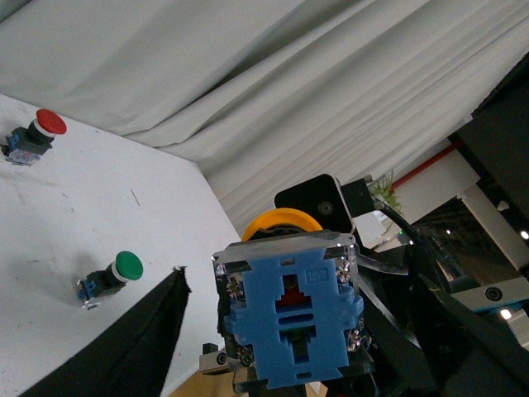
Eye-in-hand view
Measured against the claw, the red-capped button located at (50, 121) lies left.
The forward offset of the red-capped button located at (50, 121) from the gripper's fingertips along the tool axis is 0.327 meters.
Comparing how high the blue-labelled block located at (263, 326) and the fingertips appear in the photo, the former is lower.
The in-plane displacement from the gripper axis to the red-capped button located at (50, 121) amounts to 0.276 meters left and 0.047 meters down.
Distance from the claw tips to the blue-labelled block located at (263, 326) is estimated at 0.023 meters.
